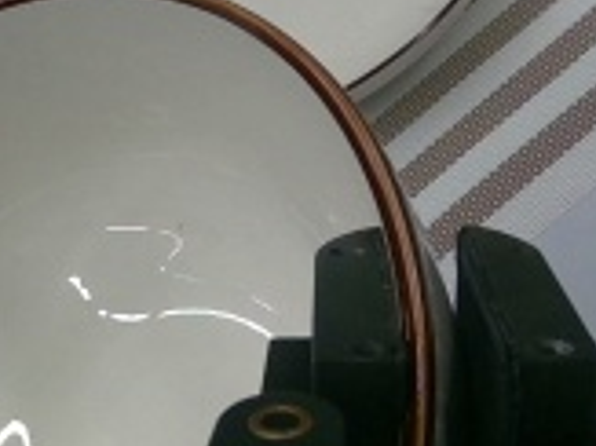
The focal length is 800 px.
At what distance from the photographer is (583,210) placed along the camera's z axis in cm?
21.7

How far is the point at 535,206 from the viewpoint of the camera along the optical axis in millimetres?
224

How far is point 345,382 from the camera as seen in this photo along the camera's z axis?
75 millimetres

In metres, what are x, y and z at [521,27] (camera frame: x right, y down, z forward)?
(0.073, -0.063, 0.255)

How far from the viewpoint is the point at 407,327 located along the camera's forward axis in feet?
0.269

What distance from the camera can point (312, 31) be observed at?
0.959ft

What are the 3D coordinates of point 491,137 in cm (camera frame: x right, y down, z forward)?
(6.0, -2.6, 24.1)

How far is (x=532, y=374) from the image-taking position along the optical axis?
0.240 ft

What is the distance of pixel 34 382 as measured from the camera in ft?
0.576

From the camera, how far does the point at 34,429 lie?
0.175 metres

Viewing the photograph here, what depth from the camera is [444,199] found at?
0.238 m

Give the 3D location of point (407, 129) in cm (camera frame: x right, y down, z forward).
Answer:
(3.6, -3.0, 25.6)
